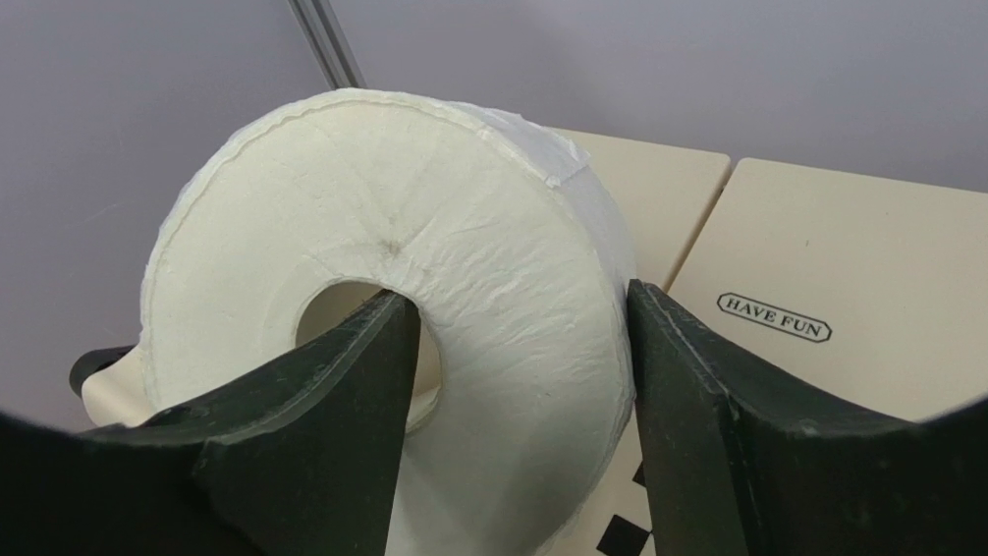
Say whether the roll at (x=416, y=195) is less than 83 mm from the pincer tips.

yes

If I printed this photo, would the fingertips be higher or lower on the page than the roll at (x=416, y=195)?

lower

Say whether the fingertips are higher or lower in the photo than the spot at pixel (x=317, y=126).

lower

